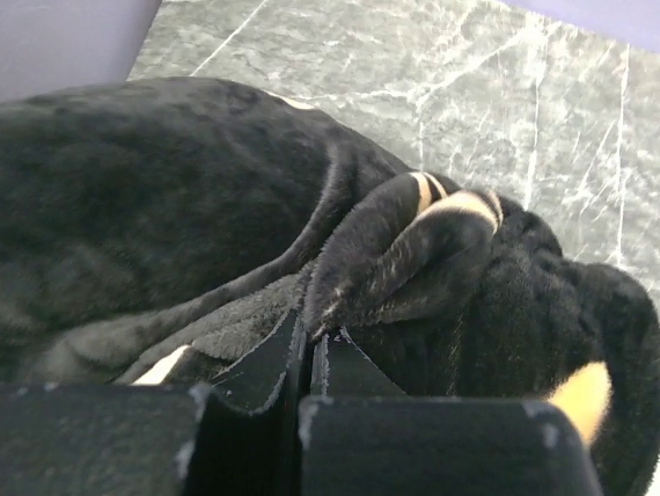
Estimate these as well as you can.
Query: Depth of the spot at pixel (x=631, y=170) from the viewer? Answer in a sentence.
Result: The spot at pixel (x=631, y=170) sits 0.504 m from the camera.
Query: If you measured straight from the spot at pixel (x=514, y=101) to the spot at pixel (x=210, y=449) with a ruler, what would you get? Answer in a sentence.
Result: Taking depth into account, the spot at pixel (x=514, y=101) and the spot at pixel (x=210, y=449) are 0.555 m apart.
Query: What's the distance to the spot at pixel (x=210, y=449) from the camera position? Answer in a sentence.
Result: Seen from the camera, the spot at pixel (x=210, y=449) lies at a depth of 0.040 m.
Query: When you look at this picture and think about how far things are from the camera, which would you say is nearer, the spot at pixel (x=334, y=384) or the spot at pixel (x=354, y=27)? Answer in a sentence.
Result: The spot at pixel (x=334, y=384) and the spot at pixel (x=354, y=27) differ in depth, and the closer of them is the spot at pixel (x=334, y=384).
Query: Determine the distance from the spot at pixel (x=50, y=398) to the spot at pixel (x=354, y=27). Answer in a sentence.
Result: The direct distance between the spot at pixel (x=50, y=398) and the spot at pixel (x=354, y=27) works out to 0.560 m.
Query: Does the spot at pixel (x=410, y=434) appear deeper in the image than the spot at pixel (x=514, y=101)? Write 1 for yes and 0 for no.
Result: 0
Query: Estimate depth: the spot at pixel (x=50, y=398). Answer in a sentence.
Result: Looking through the camera, the spot at pixel (x=50, y=398) is about 0.033 m away.
